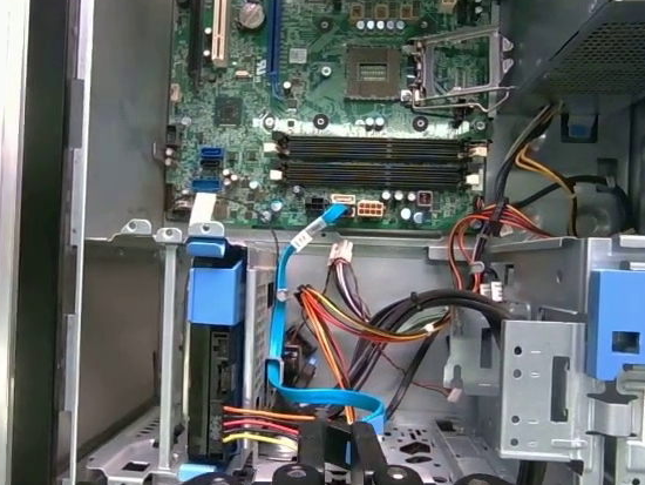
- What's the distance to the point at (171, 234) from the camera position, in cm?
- It's about 21.9 cm away.
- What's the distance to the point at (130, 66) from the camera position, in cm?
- It's about 30.5 cm away.
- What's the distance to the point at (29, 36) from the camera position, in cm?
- It's about 20.6 cm away.
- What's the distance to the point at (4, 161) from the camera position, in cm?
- It's about 38.6 cm away.
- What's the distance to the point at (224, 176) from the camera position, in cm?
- It's about 35.6 cm away.
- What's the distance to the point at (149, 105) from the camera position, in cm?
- It's about 33.3 cm away.
